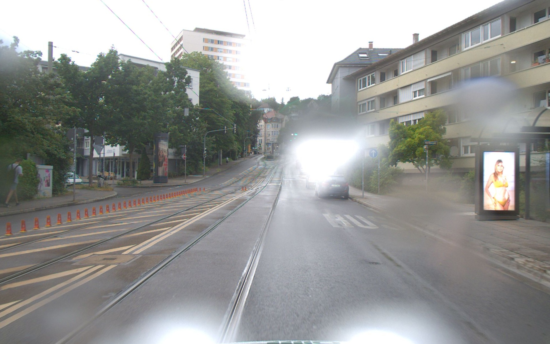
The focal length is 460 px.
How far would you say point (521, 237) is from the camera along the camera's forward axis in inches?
396

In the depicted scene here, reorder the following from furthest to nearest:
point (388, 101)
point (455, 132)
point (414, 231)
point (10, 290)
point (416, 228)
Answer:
1. point (388, 101)
2. point (455, 132)
3. point (416, 228)
4. point (414, 231)
5. point (10, 290)

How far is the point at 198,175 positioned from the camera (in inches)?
2386

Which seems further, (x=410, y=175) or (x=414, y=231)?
(x=410, y=175)

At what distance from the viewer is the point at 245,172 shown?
66728 millimetres

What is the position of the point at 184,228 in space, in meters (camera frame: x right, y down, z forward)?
(-2.44, 1.44, 11.94)

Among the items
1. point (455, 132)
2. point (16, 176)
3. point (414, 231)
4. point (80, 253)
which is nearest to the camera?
point (80, 253)

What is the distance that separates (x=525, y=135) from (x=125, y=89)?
1199 inches

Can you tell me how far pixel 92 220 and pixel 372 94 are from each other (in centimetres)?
4293

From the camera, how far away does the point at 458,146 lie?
127 ft

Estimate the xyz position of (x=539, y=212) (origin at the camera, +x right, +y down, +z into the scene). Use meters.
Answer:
(7.72, 1.22, 13.73)

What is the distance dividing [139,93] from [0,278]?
3340cm

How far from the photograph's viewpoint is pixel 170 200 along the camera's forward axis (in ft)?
76.6

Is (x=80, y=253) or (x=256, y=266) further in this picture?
(x=80, y=253)

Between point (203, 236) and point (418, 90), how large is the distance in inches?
1493

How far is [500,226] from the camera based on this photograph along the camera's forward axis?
12.0 metres

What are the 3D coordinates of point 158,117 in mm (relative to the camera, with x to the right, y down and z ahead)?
(-12464, -5078, 47631)

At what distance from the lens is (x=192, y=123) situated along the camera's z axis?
57461 millimetres

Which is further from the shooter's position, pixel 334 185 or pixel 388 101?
pixel 388 101

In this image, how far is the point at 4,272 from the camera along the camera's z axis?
6.92 metres

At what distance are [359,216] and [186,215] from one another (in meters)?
5.91

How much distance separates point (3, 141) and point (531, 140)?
75.7 feet

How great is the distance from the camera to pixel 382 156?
126 ft
